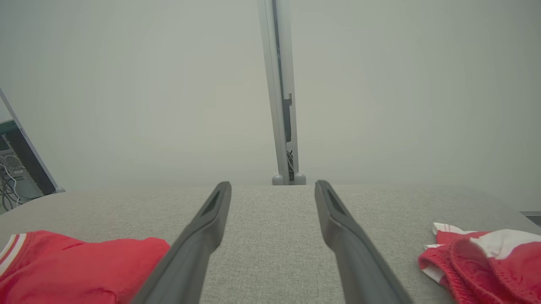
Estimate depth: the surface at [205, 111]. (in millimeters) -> 666
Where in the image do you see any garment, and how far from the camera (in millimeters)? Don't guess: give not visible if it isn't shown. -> [72, 266], 229 millimetres
